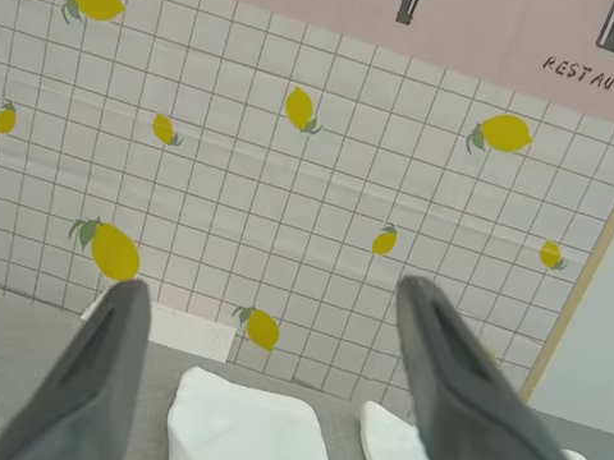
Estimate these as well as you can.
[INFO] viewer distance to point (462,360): 9.2 cm
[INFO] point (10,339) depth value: 40.0 cm
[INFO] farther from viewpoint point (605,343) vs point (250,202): Point (605,343)
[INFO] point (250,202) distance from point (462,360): 82.1 cm
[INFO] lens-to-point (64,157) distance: 88.9 cm
